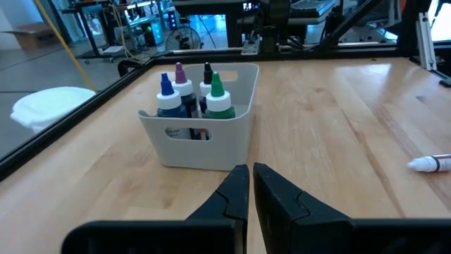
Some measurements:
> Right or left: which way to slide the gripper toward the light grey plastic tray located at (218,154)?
left
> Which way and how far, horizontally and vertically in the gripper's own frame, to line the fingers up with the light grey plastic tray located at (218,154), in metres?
0.021 m left and 0.066 m down
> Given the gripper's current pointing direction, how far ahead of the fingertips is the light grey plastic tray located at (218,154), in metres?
0.152 m
